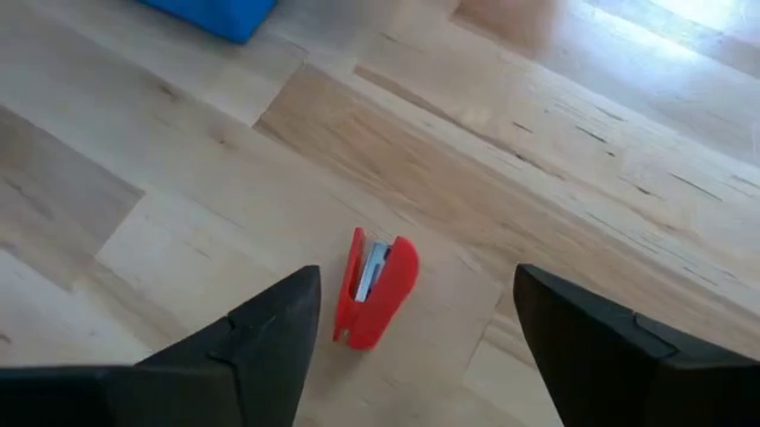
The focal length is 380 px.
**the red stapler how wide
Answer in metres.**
0.021

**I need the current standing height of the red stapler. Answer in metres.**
0.016

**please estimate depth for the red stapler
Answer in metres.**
0.124

